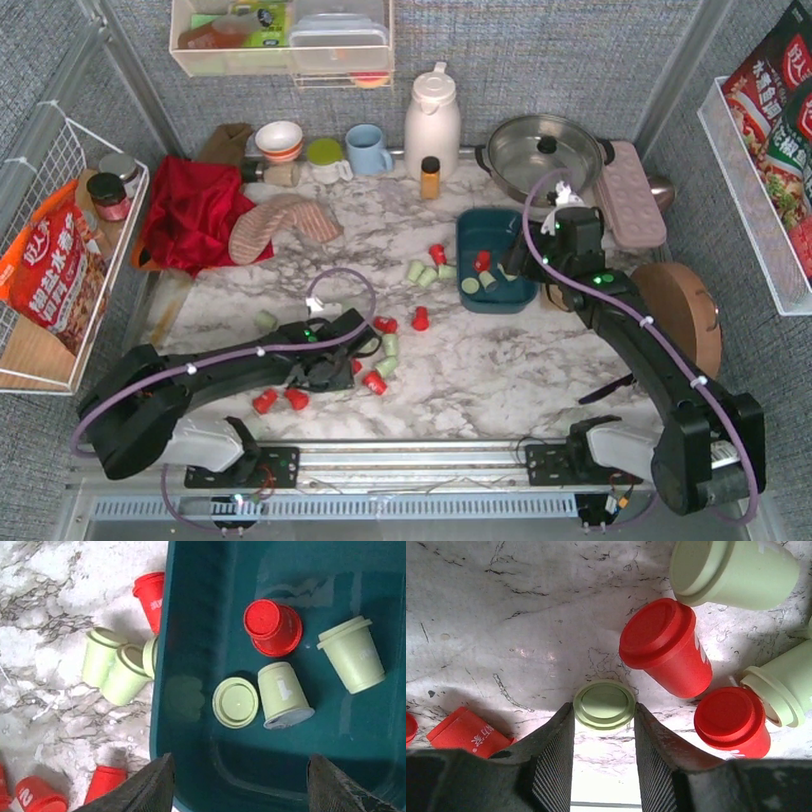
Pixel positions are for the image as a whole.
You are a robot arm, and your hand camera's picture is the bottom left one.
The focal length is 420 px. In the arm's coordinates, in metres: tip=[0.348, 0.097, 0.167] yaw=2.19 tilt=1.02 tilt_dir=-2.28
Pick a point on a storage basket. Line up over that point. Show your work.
Storage basket: pixel (211, 578)
Going straight down, the gripper lands at: (319, 763)
Offset right in the image ~ -0.069 m
Offset up in the image ~ 0.134 m
Image right, in the arm's axes = (cos(yaw), sin(yaw)) = (cos(2.19), sin(2.19)) = (-0.580, 0.814)
Image up, in the arm's axes = (-sin(yaw), cos(yaw)) = (-0.814, -0.580)
Move = offset right * image right + offset up * image up = -0.069 * (-0.580, 0.814) + 0.134 * (-0.814, -0.580) = (-0.069, -0.134) m
Target = tip + move = (0.348, 0.097) + (-0.069, -0.134) = (0.279, -0.037) m
Distance to move = sqrt((-0.069)**2 + (-0.134)**2) = 0.151 m
Lined up before moving (within 0.02 m)? 0.151 >= 0.02, so no
